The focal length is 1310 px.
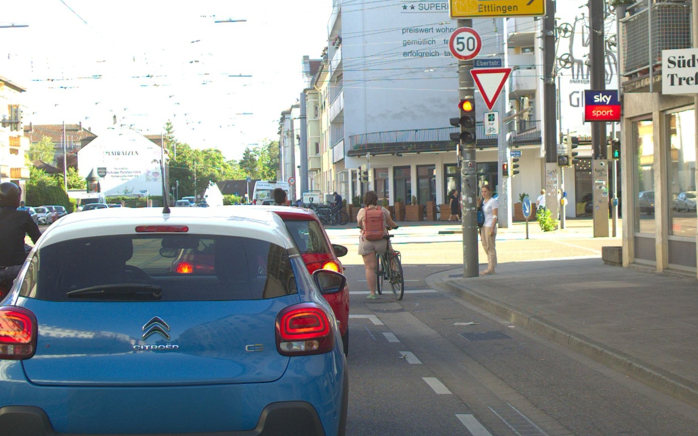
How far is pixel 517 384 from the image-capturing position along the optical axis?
10.9m

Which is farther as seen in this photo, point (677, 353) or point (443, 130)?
point (443, 130)

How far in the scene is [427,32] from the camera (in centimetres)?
7397

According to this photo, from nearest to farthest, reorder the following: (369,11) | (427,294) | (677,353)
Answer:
(677,353) → (427,294) → (369,11)

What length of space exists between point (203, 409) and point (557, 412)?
4.46m

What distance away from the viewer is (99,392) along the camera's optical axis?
18.2 feet

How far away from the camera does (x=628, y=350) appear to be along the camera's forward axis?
11847mm

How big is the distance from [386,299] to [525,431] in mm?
11515

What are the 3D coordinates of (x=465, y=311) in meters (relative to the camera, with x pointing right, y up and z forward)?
(1.58, -1.27, 17.89)

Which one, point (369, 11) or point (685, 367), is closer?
point (685, 367)

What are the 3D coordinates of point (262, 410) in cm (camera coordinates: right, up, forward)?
(-37, -81, 558)

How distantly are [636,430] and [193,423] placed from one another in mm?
4003

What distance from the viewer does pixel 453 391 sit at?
10.6m

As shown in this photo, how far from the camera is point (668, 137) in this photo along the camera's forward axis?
2118 centimetres

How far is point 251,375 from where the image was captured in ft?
18.4

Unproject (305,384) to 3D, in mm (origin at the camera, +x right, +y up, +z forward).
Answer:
(-189, -710, 5653)

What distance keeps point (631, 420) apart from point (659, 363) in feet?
7.03

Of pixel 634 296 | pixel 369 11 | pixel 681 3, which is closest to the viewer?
pixel 634 296

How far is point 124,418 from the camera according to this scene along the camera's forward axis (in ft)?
18.2

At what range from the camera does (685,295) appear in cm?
1687

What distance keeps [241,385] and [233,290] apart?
403 mm

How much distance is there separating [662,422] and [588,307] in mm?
7246
